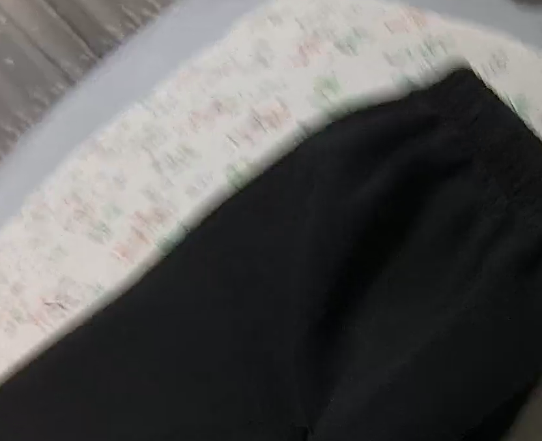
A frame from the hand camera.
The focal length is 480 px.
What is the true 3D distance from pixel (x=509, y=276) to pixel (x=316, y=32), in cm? 35.2 cm
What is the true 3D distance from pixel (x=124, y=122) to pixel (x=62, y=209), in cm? 14.1 cm
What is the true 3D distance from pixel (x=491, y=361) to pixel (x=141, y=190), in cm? 33.0 cm
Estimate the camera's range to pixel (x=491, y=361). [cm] 9.4 cm
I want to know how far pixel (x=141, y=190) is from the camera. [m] 0.382 m
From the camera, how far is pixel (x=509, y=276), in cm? 10.1 cm
